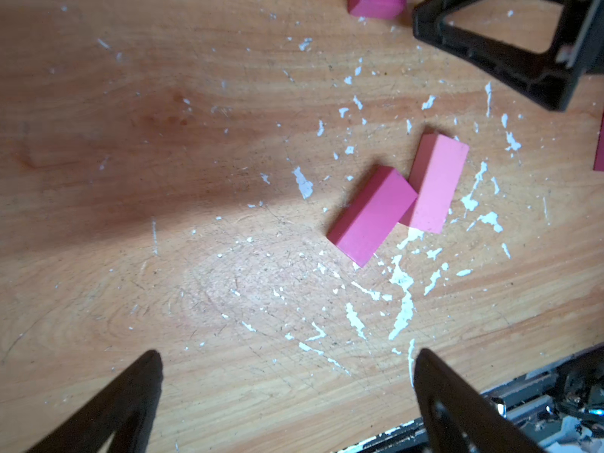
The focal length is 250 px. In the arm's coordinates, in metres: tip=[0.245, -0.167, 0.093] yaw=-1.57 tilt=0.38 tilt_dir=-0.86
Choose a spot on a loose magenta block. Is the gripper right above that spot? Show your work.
Loose magenta block: pixel (372, 215)
Spot straight below the gripper: (253, 274)
Error right in the image: about 0.075 m
Error up in the image: about 0.036 m
Image right, in the arm's axes = (cos(yaw), sin(yaw)) = (cos(-1.57), sin(-1.57)) = (0.001, -1.000)
Image up, in the arm's axes = (-sin(yaw), cos(yaw)) = (1.000, 0.001)
Move = error right * image right + error up * image up = 0.075 * (0.001, -1.000) + 0.036 * (1.000, 0.001) = (0.036, -0.075) m
Target = tip + move = (0.245, -0.167) + (0.036, -0.075) = (0.281, -0.242) m
Distance to move = sqrt(0.036^2 + (-0.075)^2) = 0.083 m
Lined up (within 0.02 m)? 0.083 >= 0.02, so no
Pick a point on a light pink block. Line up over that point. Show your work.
Light pink block: pixel (435, 184)
Spot straight below the gripper: (253, 274)
Error right in the image: about 0.121 m
Error up in the image: about 0.053 m
Image right, in the arm's axes = (cos(yaw), sin(yaw)) = (cos(-1.57), sin(-1.57)) = (0.001, -1.000)
Image up, in the arm's axes = (-sin(yaw), cos(yaw)) = (1.000, 0.001)
Move = error right * image right + error up * image up = 0.121 * (0.001, -1.000) + 0.053 * (1.000, 0.001) = (0.053, -0.121) m
Target = tip + move = (0.245, -0.167) + (0.053, -0.121) = (0.298, -0.288) m
Distance to move = sqrt(0.053^2 + (-0.121)^2) = 0.132 m
Lined up already (within 0.02 m)? 0.132 >= 0.02, so no
